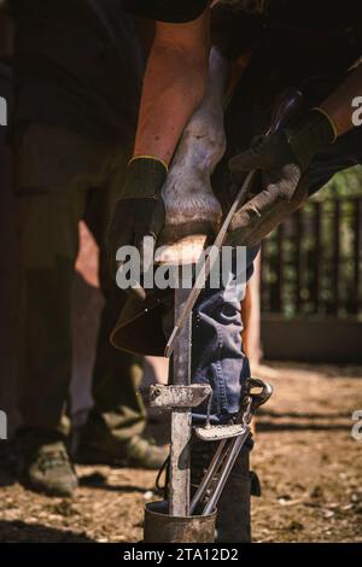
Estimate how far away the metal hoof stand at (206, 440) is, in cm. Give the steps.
Edges: (213, 291), (203, 542)
Physical span ≈ 36.8 cm
Apparent span = sqrt((213 - 203)^2 + (542 - 291)^2) = 251 px
Focal length ≈ 2360 px
Depth = focal length * physical span / apparent span = 2360 * 36.8 / 251 = 346.0 cm
